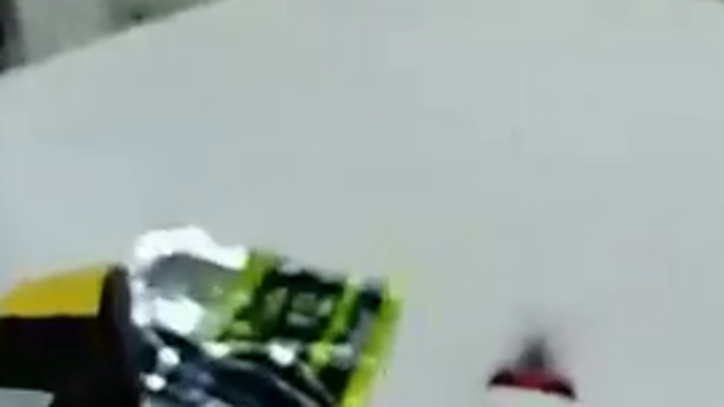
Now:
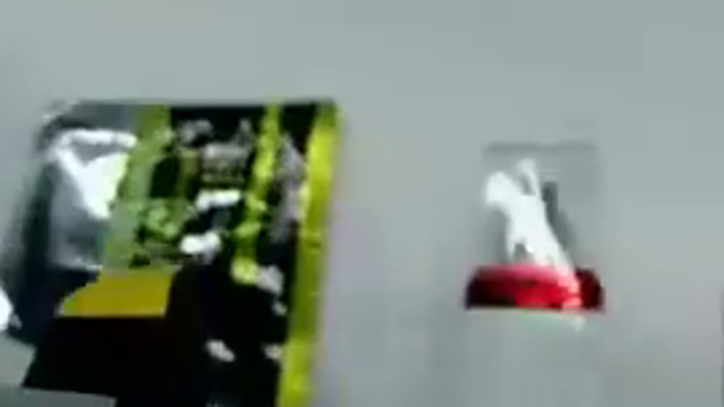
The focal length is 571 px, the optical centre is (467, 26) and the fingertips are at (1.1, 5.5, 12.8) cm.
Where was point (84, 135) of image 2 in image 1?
[184, 266]
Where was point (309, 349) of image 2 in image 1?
out of view
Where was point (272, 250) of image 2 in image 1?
[334, 371]
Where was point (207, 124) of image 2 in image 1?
[296, 286]
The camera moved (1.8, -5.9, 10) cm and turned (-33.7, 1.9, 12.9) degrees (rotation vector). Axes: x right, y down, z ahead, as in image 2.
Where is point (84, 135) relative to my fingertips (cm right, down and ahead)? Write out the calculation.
Same point in image 1: (184, 266)
Lens distortion: too large to triangulate
Estimated depth ≈ 21.4 cm
Right of the camera ≈ -17.4 cm
Down from the camera ≈ 5.0 cm
From the fingertips = (right, down, depth) - fingertips = (-17.4, 5.0, 21.4) - (1.1, 5.5, 12.8) = (-18.5, -0.5, 8.6) cm
Between the fingers? no
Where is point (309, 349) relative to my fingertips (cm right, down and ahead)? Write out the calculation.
Same point in image 1: out of view, so can't triangulate
Estimated depth ≈ 15.8 cm
Right of the camera ≈ -5.1 cm
Down from the camera ≈ 10.5 cm
From the fingertips = (right, down, depth) - fingertips = (-5.1, 10.5, 15.8) - (1.1, 5.5, 12.8) = (-6.2, 5.0, 3.0) cm
Between the fingers? no
